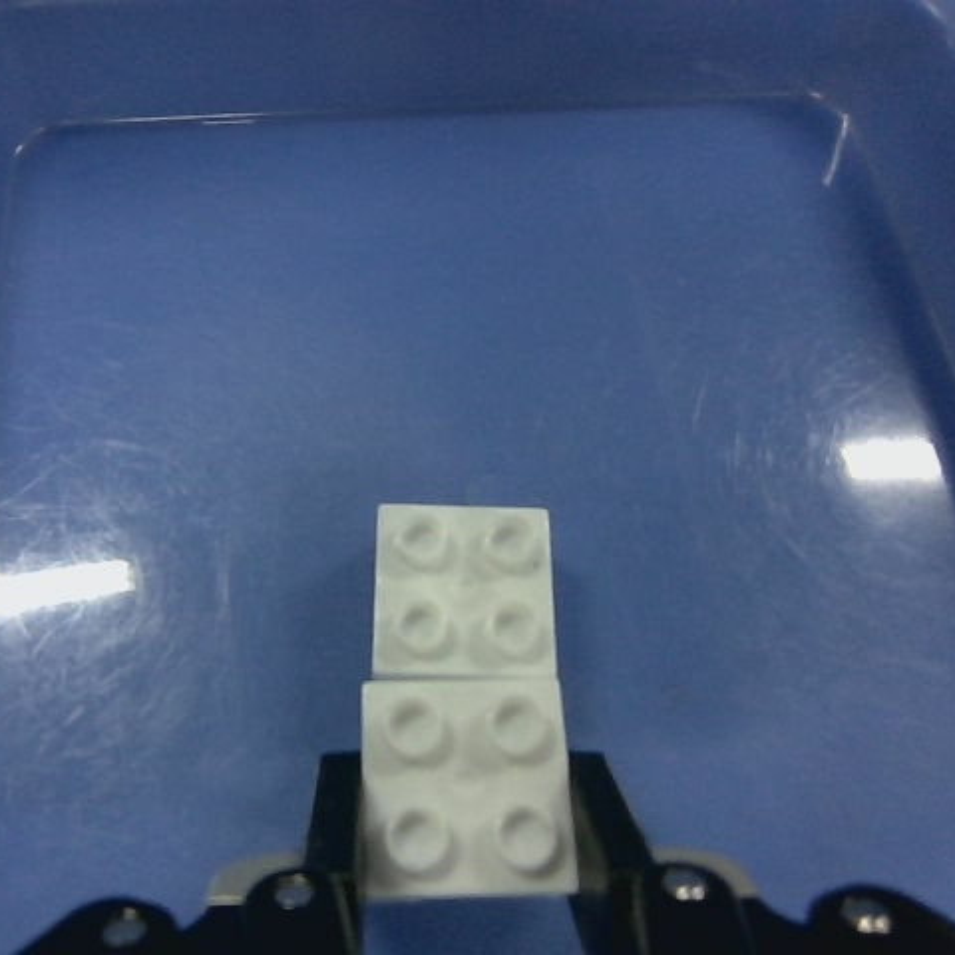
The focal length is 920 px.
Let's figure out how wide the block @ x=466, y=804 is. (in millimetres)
31
